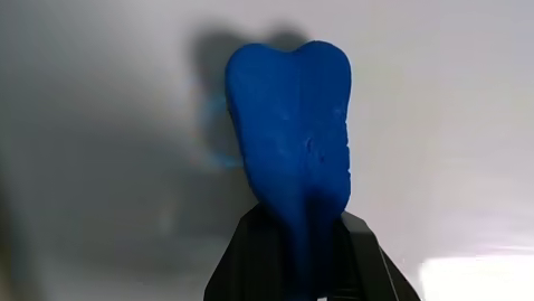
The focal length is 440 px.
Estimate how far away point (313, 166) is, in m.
0.12
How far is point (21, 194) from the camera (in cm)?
13.0
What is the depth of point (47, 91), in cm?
12.7
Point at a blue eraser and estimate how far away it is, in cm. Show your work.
Position in the image: (288, 96)
Edges: (247, 174), (349, 174)
Apparent size = 349 - 247 = 102 px
True size ≈ 2.9 cm
Distance = focal length × true size / apparent size = 440 × 2.9 / 102 = 12.5 cm
